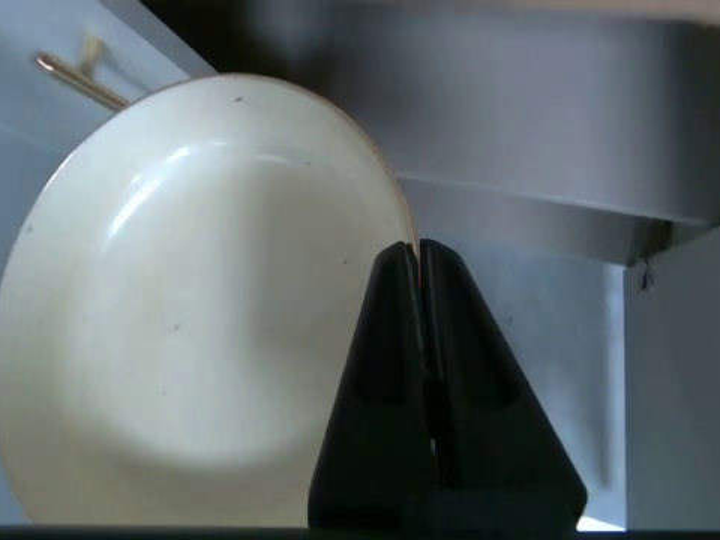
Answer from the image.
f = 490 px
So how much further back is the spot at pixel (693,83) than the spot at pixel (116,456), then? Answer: About 26.1 centimetres
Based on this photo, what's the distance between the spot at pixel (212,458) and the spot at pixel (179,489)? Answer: About 1.4 centimetres
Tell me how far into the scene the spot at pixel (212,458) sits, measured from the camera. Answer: About 17.0 centimetres
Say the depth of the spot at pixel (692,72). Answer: About 43.2 centimetres
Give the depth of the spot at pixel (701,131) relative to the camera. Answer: About 42.8 centimetres
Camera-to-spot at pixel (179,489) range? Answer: About 16.6 centimetres
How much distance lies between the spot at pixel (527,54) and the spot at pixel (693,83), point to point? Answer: About 15.2 centimetres
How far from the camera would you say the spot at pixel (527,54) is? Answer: About 47.6 centimetres
